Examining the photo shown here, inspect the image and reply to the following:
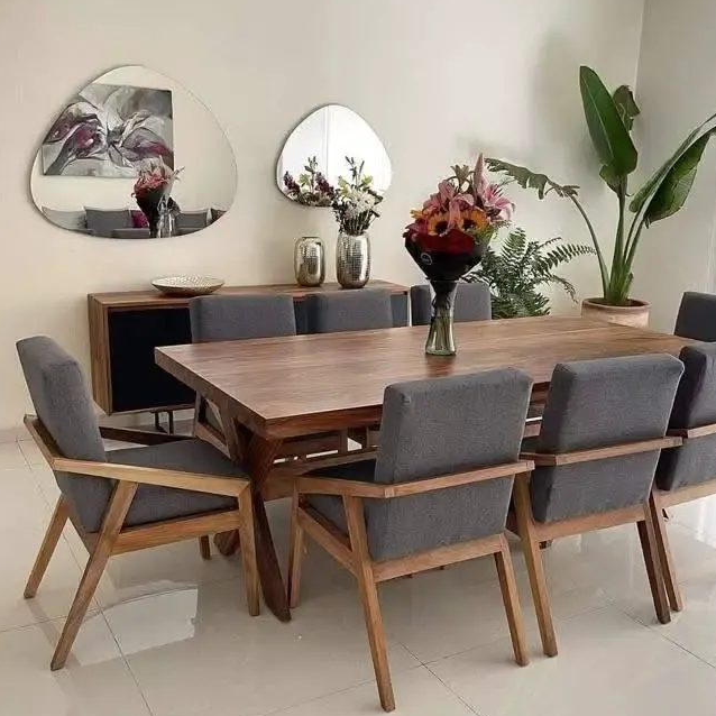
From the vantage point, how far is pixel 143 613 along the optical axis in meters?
2.72

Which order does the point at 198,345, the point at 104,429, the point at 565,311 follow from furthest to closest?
the point at 565,311, the point at 198,345, the point at 104,429

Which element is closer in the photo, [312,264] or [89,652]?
[89,652]

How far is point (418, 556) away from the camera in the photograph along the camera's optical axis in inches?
92.0

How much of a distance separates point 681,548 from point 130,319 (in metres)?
2.74

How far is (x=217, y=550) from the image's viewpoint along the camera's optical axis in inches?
124

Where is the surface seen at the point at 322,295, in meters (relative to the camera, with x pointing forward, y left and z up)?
(3.71, 0.16, 0.28)

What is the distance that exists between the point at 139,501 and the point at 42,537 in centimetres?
108

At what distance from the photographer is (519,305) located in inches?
203

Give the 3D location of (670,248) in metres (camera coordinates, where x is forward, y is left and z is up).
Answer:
(5.81, -2.21, 0.77)

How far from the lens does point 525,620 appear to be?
274 centimetres

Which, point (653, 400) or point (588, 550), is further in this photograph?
point (588, 550)

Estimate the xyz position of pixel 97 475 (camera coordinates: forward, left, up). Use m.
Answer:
(2.28, 0.71, -0.32)

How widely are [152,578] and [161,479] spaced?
2.35 feet

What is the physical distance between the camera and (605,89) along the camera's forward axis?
5369 mm

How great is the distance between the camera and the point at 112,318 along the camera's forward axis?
4.11 m

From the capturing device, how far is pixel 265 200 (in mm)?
4787

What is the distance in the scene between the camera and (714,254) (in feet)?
17.9

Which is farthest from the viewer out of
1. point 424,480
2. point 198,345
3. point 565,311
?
point 565,311

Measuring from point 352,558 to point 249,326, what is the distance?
1.45m

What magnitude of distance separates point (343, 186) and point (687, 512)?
261 cm

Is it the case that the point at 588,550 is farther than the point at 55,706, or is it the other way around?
the point at 588,550

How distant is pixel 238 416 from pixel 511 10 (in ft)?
13.1
